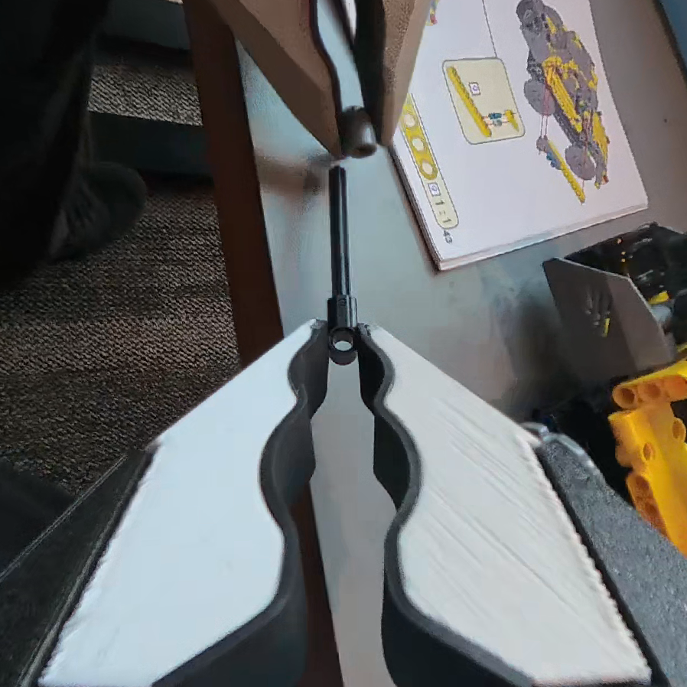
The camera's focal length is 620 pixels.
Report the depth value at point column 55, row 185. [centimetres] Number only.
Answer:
58.3
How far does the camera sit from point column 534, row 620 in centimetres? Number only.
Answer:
6.8
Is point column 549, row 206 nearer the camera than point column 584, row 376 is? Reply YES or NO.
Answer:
NO.
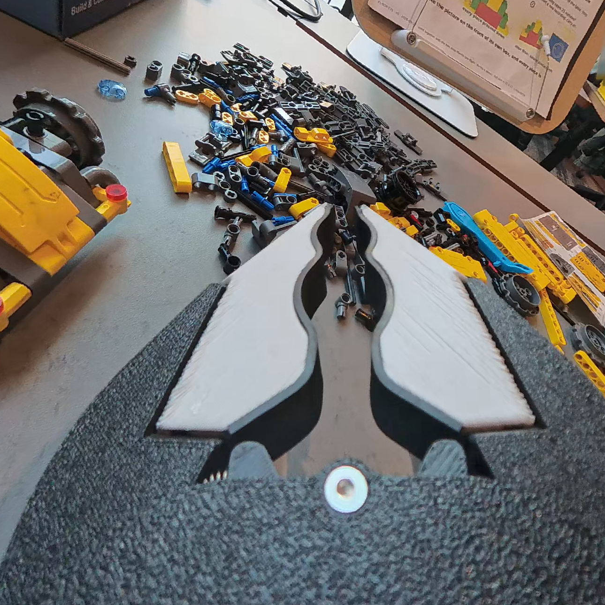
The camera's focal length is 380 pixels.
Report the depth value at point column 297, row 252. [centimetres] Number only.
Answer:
10.7
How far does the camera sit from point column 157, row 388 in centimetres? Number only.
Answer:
7.7
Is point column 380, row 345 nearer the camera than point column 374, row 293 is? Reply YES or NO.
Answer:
YES.
